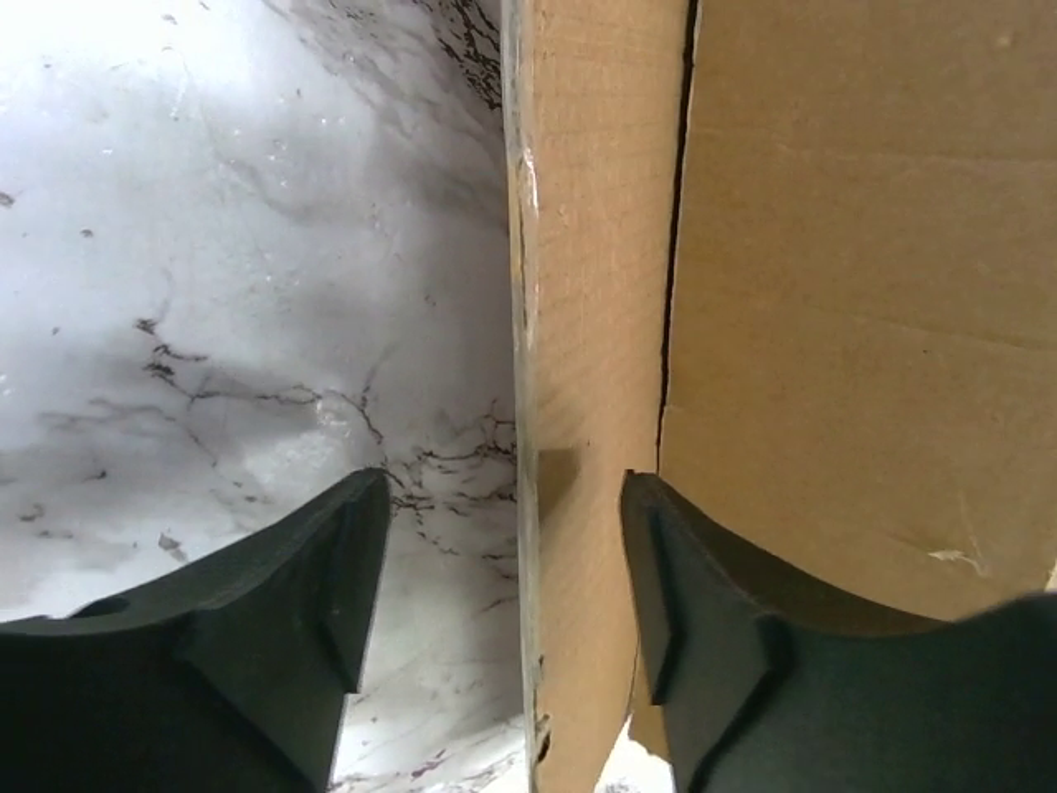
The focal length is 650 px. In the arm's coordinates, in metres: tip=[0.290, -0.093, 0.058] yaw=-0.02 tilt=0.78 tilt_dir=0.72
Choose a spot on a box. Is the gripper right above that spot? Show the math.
Box: pixel (894, 281)
Going straight down, the gripper lands at: (504, 486)
Error right in the image ≈ 0.085 m
Error up in the image ≈ 0.044 m
Image right, in the arm's axes = (cos(yaw), sin(yaw)) = (cos(-0.02), sin(-0.02)) = (1.000, -0.020)
Image up, in the arm's axes = (-sin(yaw), cos(yaw)) = (0.020, 1.000)
Move = error right × image right + error up × image up = 0.085 × (1.000, -0.020) + 0.044 × (0.020, 1.000) = (0.086, 0.042) m
Goal = tip + move = (0.290, -0.093) + (0.086, 0.042) = (0.376, -0.051) m
Distance to move = √(0.086² + 0.042²) = 0.096 m
Lined up (within 0.02 m)? 0.096 ≥ 0.02, so no
